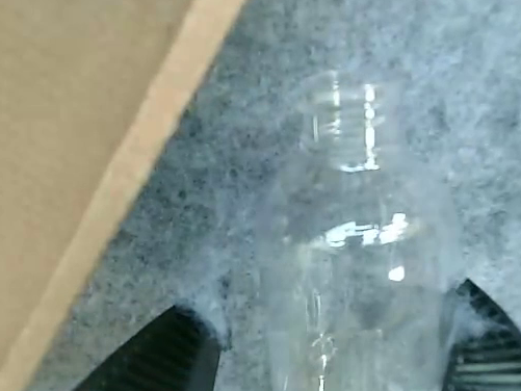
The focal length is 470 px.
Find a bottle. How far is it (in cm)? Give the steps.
Pixel: (361, 263)
Opposite edges: (261, 271), (460, 271)
Size in the image = 460 - 261 = 199 px
Actual size ≈ 5.3 cm
Distance from the camera = focal length * actual size / size in the image = 470 * 5.3 / 199 = 12.5 cm
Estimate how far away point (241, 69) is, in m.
0.105
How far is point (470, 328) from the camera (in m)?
0.100
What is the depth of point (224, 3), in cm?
6.1
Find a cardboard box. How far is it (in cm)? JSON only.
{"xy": [62, 76], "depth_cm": 10.5}
